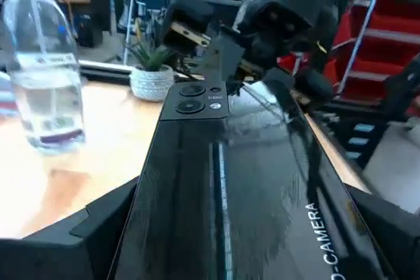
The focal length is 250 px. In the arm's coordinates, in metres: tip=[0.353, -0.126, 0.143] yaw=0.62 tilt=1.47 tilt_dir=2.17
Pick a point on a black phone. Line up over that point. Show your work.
Black phone: at (231, 187)
Spot straight below the gripper: (234, 186)
Offset right in the image: about -0.004 m
Offset up in the image: about -0.011 m
Image right, in the arm's axes = (cos(yaw), sin(yaw)) = (cos(0.62), sin(0.62)) = (0.814, 0.581)
Image up, in the arm's axes = (-sin(yaw), cos(yaw)) = (-0.581, 0.814)
Move = offset right * image right + offset up * image up = -0.004 * (0.814, 0.581) + (-0.011) * (-0.581, 0.814) = (0.003, -0.011) m
Goal = tip + move = (0.353, -0.126) + (0.003, -0.011) = (0.356, -0.137) m
Distance to move = sqrt(0.003^2 + (-0.011)^2) = 0.011 m
Lined up to begin with (within 0.02 m)? 0.011 < 0.02, so yes
